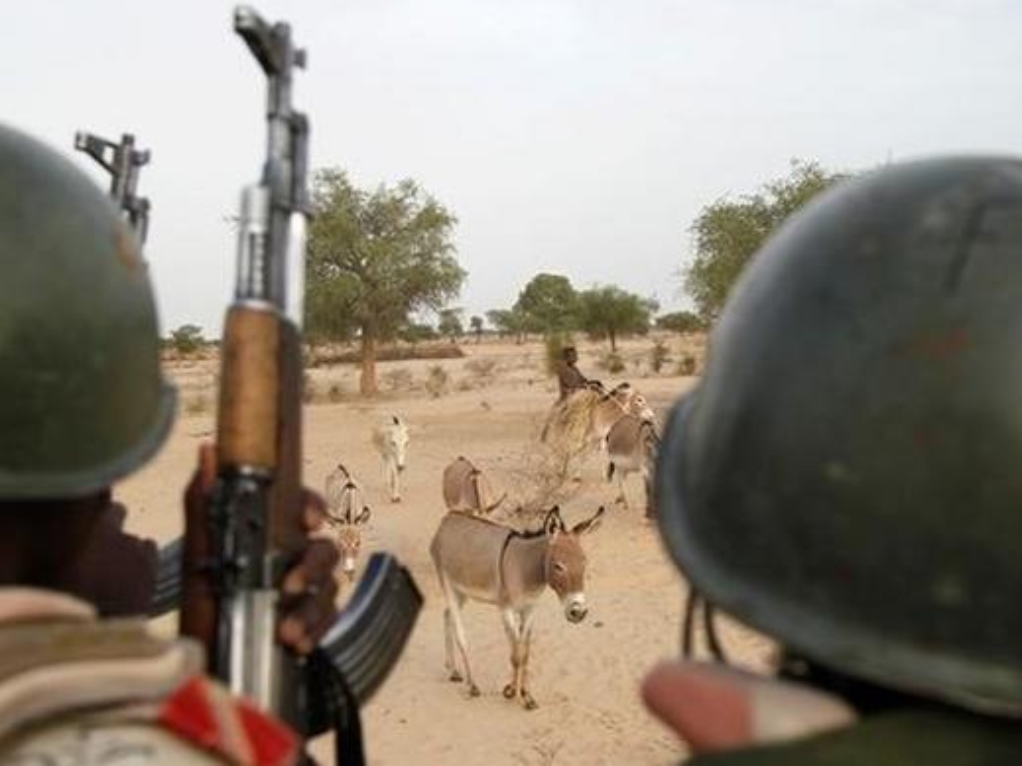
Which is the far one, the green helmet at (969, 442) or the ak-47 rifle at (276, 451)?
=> ak-47 rifle
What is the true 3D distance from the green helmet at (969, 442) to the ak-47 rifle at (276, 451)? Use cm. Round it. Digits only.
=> 46
